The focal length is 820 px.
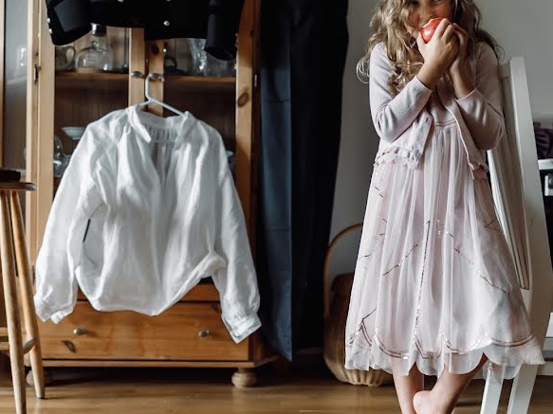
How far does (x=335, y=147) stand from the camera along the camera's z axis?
2.78m

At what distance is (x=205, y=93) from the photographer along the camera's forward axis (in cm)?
258

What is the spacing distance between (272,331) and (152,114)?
766 millimetres

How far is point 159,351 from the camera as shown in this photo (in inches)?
97.1

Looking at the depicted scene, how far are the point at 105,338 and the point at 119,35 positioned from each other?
3.05ft

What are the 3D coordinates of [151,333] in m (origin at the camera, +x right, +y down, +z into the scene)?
(-0.37, 0.38, 2.47)

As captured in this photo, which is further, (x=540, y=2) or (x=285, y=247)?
(x=540, y=2)

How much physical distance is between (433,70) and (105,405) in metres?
1.28

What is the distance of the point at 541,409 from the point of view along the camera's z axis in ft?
7.38

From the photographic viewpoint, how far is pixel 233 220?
95.9 inches

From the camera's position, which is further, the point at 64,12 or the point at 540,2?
the point at 540,2

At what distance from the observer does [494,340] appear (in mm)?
1592

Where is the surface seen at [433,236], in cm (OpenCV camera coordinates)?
(32, 6, 166)

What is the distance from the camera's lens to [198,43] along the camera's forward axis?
2.62 m

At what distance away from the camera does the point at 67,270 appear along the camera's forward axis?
2367 millimetres

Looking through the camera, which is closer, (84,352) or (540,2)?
(84,352)

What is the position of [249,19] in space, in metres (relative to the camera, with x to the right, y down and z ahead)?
(-0.08, -0.58, 2.53)

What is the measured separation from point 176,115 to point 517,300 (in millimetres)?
1309

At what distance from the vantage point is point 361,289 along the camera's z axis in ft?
5.69

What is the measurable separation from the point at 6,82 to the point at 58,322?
931mm

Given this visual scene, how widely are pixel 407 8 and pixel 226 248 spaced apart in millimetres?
972
